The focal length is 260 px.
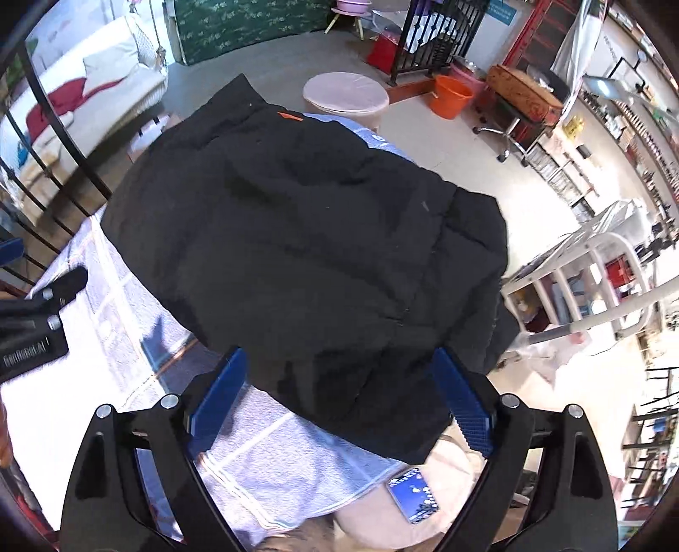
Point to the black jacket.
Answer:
[306,255]

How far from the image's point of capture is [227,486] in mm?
258

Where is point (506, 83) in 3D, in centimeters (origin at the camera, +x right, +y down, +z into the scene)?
(116.3, -135.6, 114.5)

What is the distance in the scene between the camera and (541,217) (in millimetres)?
1526

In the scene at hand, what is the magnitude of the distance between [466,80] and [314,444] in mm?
2285

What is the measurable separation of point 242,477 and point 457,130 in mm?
2271

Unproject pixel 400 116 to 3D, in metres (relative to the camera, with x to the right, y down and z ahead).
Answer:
(0.437, -1.174, 1.592)

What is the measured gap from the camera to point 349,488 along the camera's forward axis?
0.939 ft

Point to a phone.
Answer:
(414,493)

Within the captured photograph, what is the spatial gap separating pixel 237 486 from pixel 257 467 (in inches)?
1.91

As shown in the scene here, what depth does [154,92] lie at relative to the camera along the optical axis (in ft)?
2.593

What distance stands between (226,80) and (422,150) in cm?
142.5

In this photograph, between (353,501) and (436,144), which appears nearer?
(353,501)

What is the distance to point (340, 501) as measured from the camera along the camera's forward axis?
276 mm

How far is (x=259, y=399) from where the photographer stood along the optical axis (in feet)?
1.074

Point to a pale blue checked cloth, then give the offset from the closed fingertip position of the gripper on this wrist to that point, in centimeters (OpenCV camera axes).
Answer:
[272,459], offset (-9.7, 21.9, 16.2)

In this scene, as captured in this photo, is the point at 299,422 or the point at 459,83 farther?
the point at 459,83

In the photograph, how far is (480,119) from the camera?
1790mm

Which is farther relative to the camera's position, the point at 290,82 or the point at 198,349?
the point at 290,82

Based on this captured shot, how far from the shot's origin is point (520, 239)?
4.628ft

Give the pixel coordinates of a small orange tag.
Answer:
[290,116]
